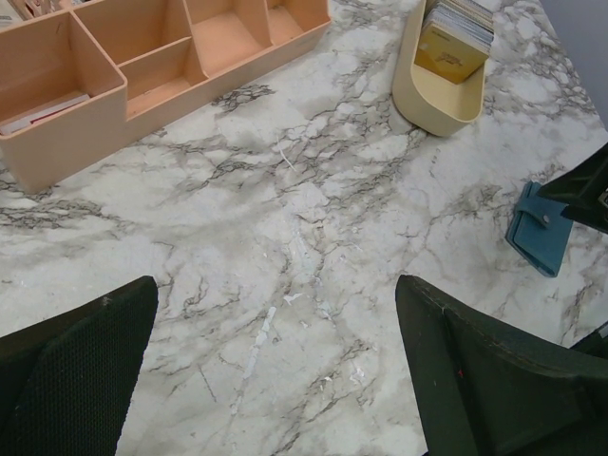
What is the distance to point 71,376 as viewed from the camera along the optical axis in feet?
0.293

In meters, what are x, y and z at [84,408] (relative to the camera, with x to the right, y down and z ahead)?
(-0.052, 0.042, 0.094)

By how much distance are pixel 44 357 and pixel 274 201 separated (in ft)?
1.014

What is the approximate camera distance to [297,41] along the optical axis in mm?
405

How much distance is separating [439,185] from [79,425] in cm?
44.6

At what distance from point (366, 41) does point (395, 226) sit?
23.3 centimetres

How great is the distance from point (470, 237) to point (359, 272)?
0.520 feet

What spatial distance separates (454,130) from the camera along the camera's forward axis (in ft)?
1.563

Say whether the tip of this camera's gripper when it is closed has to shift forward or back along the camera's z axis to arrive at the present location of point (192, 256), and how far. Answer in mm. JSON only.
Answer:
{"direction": "forward", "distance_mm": 189}

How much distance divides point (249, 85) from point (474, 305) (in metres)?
0.330

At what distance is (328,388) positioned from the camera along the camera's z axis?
352 mm

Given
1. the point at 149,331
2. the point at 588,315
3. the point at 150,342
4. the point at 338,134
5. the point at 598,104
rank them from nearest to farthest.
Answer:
the point at 149,331
the point at 150,342
the point at 338,134
the point at 588,315
the point at 598,104

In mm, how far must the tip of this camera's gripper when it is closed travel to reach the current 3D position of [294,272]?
223

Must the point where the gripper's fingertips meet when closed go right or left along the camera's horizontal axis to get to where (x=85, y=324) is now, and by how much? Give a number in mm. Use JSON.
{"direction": "left", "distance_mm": 42}

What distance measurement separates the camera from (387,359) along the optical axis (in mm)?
383

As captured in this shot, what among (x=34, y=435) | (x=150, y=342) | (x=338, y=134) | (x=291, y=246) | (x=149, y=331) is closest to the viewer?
(x=34, y=435)

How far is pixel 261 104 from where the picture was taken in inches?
16.13

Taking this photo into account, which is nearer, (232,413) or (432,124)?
(232,413)

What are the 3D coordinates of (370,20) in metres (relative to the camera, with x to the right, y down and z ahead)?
(0.082, -0.257, 0.512)

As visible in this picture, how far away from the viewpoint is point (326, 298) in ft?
1.235

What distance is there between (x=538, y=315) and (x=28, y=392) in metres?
0.523

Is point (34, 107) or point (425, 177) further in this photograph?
point (425, 177)

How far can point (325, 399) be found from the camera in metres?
0.348

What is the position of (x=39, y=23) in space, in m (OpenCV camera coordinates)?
(-0.167, -0.129, 0.256)

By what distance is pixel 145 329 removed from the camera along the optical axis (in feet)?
0.440

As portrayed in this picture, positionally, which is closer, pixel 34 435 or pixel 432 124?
pixel 34 435

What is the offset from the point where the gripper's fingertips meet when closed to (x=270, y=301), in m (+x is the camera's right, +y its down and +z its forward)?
(-0.019, 0.043, 0.205)
